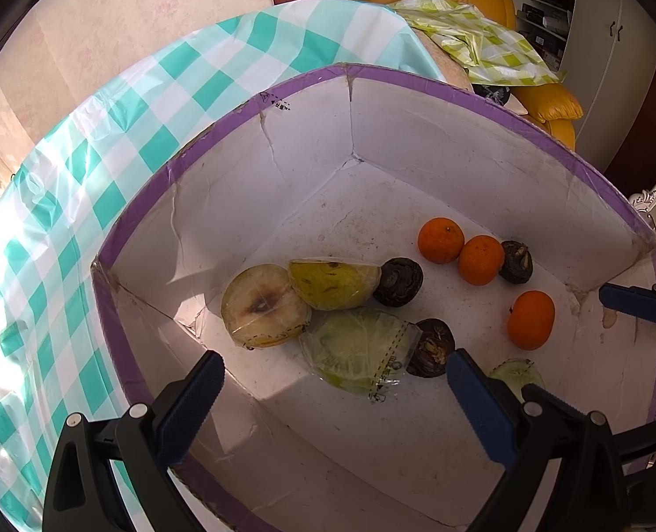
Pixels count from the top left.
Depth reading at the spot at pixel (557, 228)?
15.9 centimeters.
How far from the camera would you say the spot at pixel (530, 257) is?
18.3 centimeters.
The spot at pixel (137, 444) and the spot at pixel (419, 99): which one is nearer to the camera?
The spot at pixel (137, 444).
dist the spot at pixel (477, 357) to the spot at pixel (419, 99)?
20.3 centimeters.
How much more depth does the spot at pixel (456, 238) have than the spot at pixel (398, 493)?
5.5 centimeters.
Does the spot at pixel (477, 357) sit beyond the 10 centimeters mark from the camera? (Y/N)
Y.
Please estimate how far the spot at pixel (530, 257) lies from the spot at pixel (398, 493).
21.2 centimeters.
